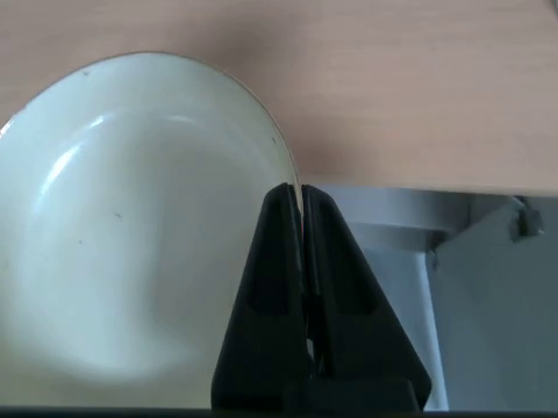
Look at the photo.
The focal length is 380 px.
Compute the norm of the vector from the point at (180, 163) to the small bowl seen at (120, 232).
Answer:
0.044 meters
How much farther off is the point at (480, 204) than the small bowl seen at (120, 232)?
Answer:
0.333 meters
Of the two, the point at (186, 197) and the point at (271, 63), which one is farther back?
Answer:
The point at (271, 63)
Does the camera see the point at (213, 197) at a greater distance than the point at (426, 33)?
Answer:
No
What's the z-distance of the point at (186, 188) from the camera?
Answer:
0.176 meters
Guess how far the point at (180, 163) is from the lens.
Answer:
0.177 meters
